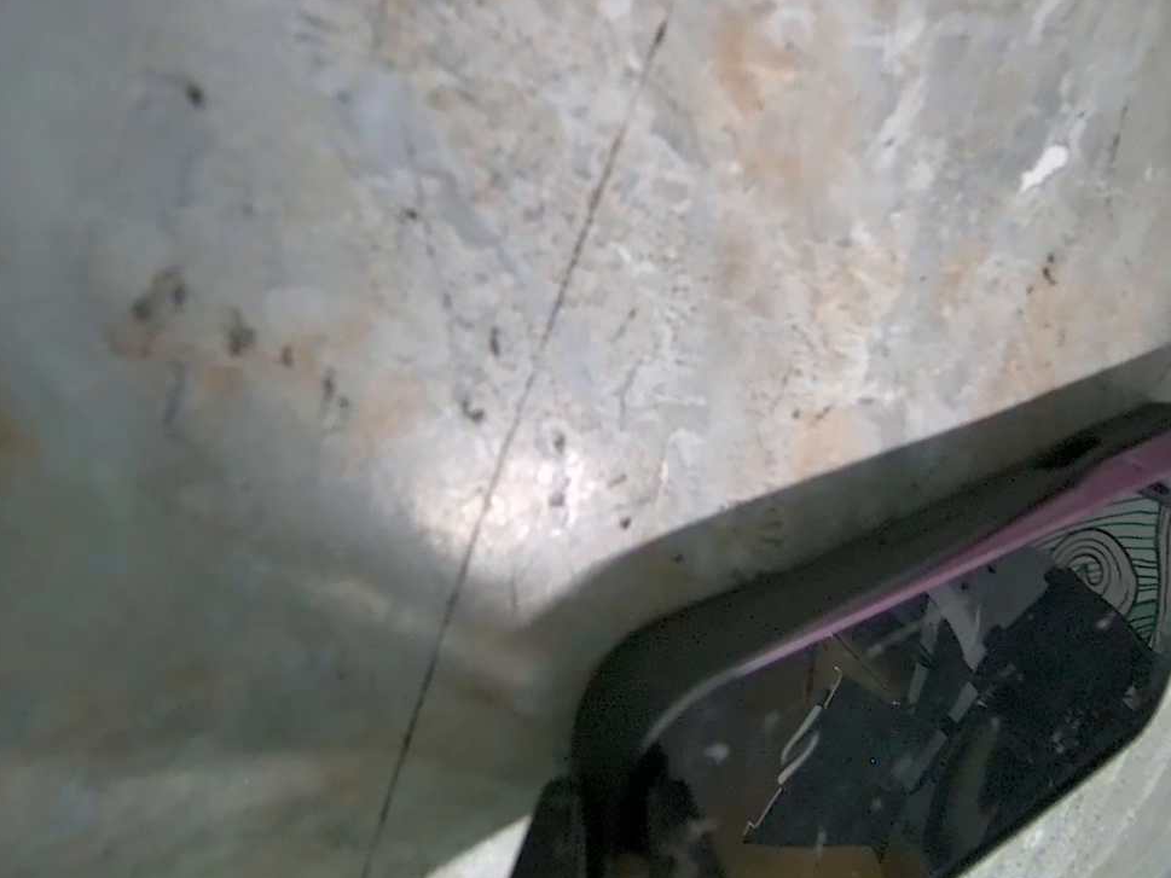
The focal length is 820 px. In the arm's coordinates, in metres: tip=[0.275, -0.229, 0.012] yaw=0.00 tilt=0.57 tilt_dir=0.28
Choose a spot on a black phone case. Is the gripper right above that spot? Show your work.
Black phone case: at (625, 674)
Going straight down, the gripper lands at: (605, 824)
Error right in the image ~ 0.005 m
Error up in the image ~ 0.014 m
Image right, in the arm's axes = (cos(yaw), sin(yaw)) = (cos(0.00), sin(0.00)) = (1.000, 0.000)
Image up, in the arm's axes = (-sin(yaw), cos(yaw)) = (0.000, 1.000)
Move = error right * image right + error up * image up = 0.005 * (1.000, 0.000) + 0.014 * (0.000, 1.000) = (0.005, 0.014) m
Target = tip + move = (0.275, -0.229) + (0.005, 0.014) = (0.280, -0.215) m
Distance to move = sqrt(0.005**2 + 0.014**2) = 0.015 m
Lined up (within 0.02 m)? 0.015 < 0.02, so yes
